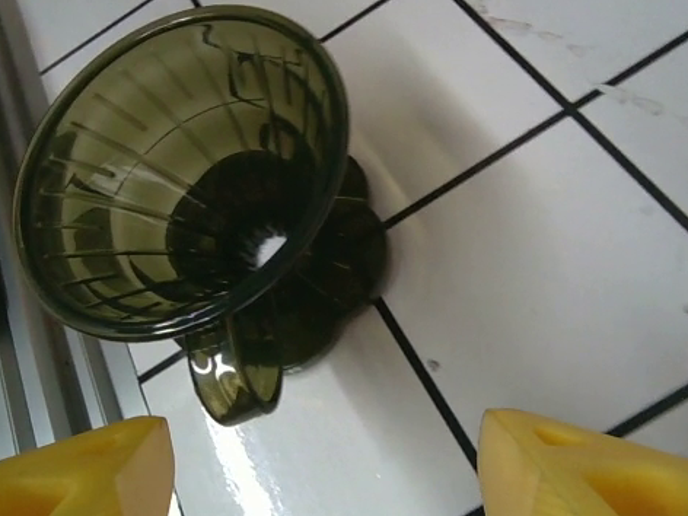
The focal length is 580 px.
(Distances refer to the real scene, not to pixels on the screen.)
Question: What's the as-the-crow-flies distance from pixel x=64, y=515 to pixel x=35, y=156?
Answer: around 13.8 cm

Question: Depth ordering question: pixel x=35, y=156 in front of pixel x=258, y=474 relative to the camera? Reply YES or NO.
Answer: YES

Question: Where along the depth axis is pixel x=658, y=287, counting from the camera?
Answer: around 19.0 cm

Question: Determine the distance from pixel x=258, y=474 to pixel x=658, y=287.
Answer: around 14.7 cm

Question: What is the distance between the camera and pixel x=445, y=225?
Answer: around 21.7 cm

Question: Estimate the distance between the camera and pixel x=112, y=111.
Answer: around 18.3 cm

Question: Need the farther of pixel x=64, y=515 and pixel x=201, y=245 from the camera.
Answer: pixel x=201, y=245

